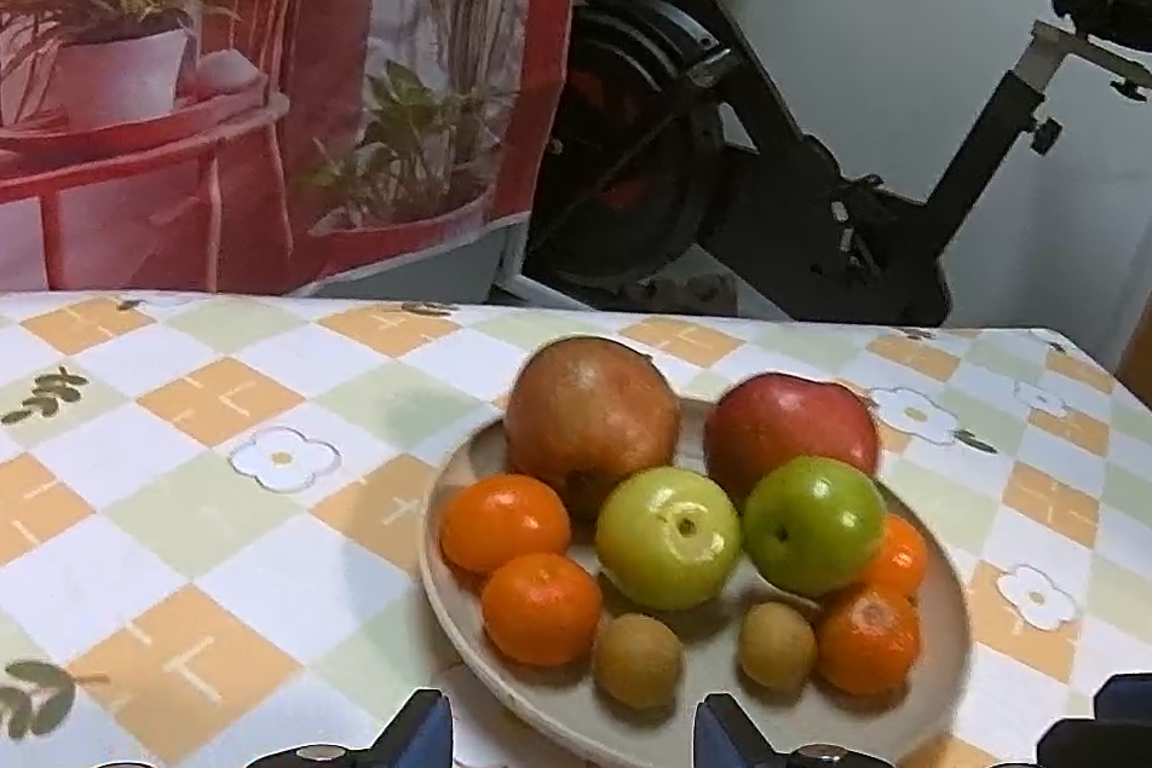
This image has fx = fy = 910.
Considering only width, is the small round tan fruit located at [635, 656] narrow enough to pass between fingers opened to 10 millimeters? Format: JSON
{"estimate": false}
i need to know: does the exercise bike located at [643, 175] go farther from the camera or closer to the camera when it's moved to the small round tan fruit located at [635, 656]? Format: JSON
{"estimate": "closer"}
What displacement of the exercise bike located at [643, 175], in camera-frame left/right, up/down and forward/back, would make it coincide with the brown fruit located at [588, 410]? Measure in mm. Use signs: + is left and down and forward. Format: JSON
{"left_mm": 109, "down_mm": 467, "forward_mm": -1027}
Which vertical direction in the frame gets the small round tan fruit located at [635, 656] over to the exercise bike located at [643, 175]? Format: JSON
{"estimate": "up"}
